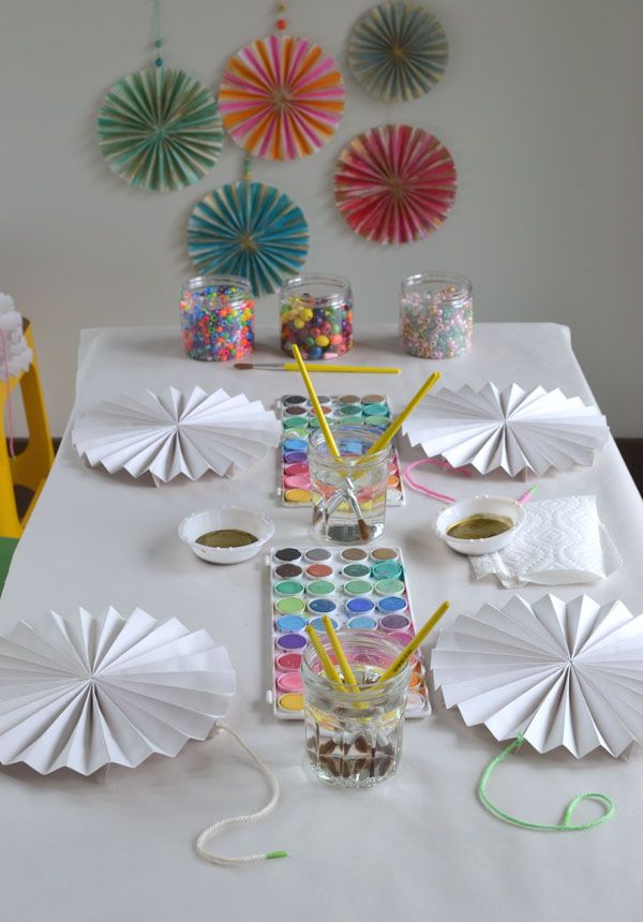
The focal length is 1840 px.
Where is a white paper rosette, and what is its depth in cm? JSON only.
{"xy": [177, 434], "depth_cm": 205.1}
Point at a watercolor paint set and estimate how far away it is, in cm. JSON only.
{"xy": [344, 604], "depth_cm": 175.0}
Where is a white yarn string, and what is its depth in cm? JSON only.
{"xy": [240, 818], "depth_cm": 149.1}
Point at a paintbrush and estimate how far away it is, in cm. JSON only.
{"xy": [313, 368], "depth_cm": 228.3}
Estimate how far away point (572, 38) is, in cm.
293.8
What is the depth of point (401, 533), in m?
1.886
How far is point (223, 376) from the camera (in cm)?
228.2
